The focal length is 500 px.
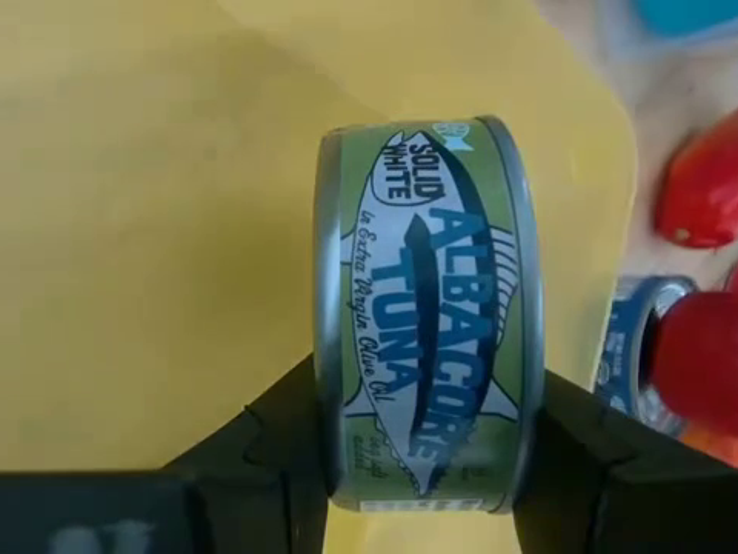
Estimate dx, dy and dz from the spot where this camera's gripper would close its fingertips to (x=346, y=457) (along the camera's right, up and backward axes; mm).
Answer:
(-14, -9, 29)

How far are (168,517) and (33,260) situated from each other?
0.350ft

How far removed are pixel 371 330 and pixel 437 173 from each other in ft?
0.09

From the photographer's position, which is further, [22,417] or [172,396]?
[172,396]

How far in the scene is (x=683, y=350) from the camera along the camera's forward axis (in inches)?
8.84

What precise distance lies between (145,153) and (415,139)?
0.262 ft

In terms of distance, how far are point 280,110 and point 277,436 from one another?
11.4 centimetres

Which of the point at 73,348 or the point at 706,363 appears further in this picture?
the point at 706,363

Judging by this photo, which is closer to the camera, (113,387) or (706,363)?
(113,387)

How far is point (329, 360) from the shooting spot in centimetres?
7.6

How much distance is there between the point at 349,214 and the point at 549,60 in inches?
7.97

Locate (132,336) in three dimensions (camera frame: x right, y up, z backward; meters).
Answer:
(-0.062, -0.016, -0.131)

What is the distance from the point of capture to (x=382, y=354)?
3.00 inches

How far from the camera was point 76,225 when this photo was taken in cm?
12.1

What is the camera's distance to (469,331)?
2.96 inches

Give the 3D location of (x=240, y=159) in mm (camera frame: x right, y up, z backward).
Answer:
(-38, 34, -146)

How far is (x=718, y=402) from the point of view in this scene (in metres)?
0.21

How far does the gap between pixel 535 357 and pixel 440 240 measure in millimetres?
23

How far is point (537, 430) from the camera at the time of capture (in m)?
0.07

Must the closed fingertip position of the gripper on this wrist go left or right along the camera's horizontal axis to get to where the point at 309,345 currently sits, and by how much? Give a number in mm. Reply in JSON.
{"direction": "left", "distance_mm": 29}

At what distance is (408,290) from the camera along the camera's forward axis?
0.08 m

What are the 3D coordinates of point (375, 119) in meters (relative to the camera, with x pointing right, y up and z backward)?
(0.002, 0.055, -0.175)

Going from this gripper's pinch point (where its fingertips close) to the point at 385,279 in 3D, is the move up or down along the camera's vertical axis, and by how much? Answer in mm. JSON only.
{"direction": "up", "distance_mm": 20}

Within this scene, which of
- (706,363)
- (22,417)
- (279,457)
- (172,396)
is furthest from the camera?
(706,363)

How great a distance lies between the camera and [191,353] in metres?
0.14

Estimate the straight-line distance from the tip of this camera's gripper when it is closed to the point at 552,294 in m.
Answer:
0.07

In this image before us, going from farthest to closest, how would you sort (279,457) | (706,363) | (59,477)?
(706,363)
(279,457)
(59,477)
